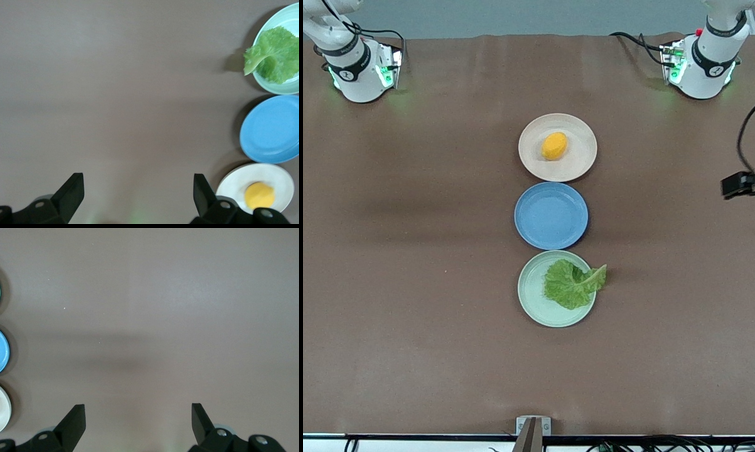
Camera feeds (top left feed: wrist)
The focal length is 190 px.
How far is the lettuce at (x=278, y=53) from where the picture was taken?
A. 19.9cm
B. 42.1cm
B
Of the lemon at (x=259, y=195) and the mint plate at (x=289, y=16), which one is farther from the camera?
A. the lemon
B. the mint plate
A
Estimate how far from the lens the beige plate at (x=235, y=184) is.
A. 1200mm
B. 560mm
B
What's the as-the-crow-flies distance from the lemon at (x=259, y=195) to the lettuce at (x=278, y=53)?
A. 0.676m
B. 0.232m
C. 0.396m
C
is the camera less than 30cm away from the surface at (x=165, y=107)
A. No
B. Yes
A
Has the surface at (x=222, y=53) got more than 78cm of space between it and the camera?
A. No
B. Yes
A
